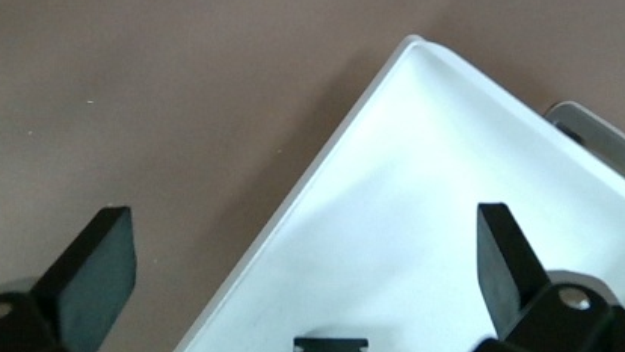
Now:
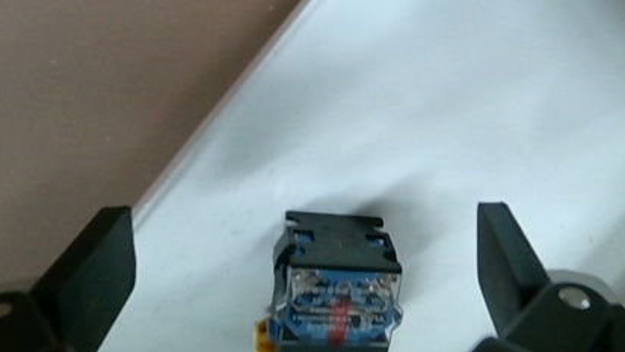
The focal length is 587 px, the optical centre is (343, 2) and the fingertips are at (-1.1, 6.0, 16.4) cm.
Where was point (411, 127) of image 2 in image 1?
[385, 274]
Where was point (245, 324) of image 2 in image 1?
out of view
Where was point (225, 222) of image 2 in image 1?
[249, 348]
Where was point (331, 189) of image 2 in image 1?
[327, 320]
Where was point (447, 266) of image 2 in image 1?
out of view
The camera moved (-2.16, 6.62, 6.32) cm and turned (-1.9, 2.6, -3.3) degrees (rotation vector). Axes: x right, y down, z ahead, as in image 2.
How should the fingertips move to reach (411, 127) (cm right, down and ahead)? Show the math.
Match in image 1: (385, 274)
Lens distortion: small
Corrected for the turn = (385, 274) rotated by (1.9, -2.6, 3.3) degrees = (343, 251)
Disparity in y = 251 - 127 = 124 px
Pixels from centre = 251 - 2 = 249 px
Depth = (focal length * move down - pixels from centre * move ahead) / disparity = (587 * 6.62 - 249 * 6.32) / 124 = (3885.94 - 1573.68) / 124 = 2312.26 / 124 = 18.6 cm
Right of the camera = (x - centre x) * depth / focal length = (411 - 343) * 18.6 / 587 = 2.2 cm
Down from the camera = (y - centre y) * depth / focal length = (127 - 2) * 18.6 / 587 = 4.0 cm
Offset = (right, down, depth) - fingertips = (2.2, 4.0, 18.6) - (-1.1, 6.0, 16.4) = (3.3, -2.0, 2.2) cm
Between the fingers? no
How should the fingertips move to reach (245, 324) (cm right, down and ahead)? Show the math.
Match in image 1: out of view, so can't triangulate
Estimated depth ~ 19.7 cm
Right of the camera = (x - centre x) * depth / focal length = (245 - 343) * 19.7 / 587 = -3.3 cm
Down from the camera = (y - centre y) * depth / focal length = (324 - 2) * 19.7 / 587 = 10.8 cm
Offset = (right, down, depth) - fingertips = (-3.3, 10.8, 19.7) - (-1.1, 6.0, 16.4) = (-2.2, 4.8, 3.3) cm
Between the fingers? no
